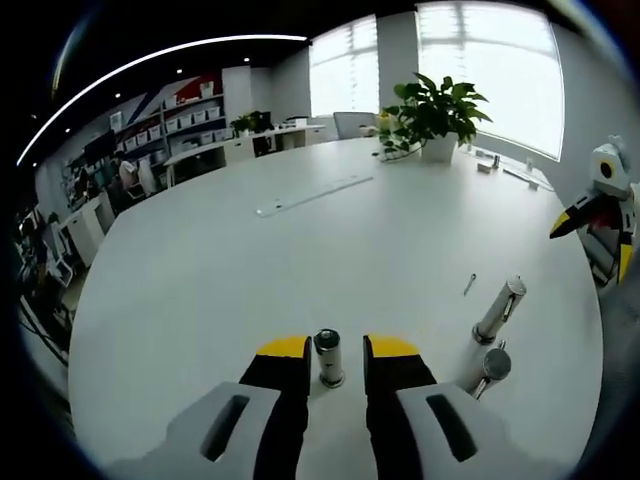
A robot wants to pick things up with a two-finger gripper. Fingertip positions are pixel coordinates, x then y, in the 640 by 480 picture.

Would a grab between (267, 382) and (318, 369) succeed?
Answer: No

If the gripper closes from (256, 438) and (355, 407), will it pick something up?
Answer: No

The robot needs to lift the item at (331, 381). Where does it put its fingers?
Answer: [[311, 335], [356, 387]]

